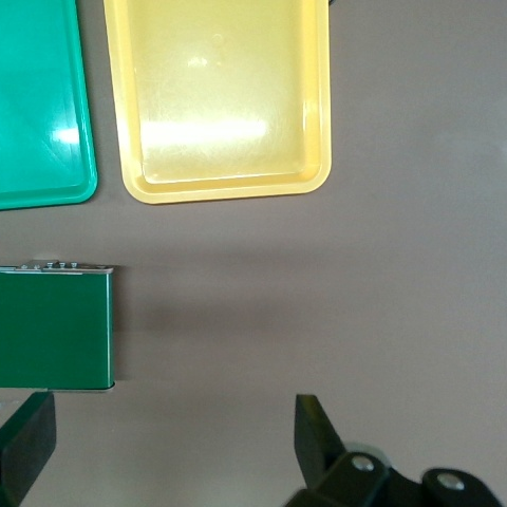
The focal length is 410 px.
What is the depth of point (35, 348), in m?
0.50
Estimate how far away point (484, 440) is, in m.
0.63
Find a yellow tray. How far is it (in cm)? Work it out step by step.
Position in the image: (219, 96)
Opposite edges: (114, 102), (329, 98)
Apparent span = sqrt((329 - 114)**2 + (102 - 98)**2) = 215 px
Actual span ~ 26.4 cm
Distance from the camera = focal length * actual span / apparent span = 410 * 26.4 / 215 = 50.3 cm
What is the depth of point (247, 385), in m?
0.60
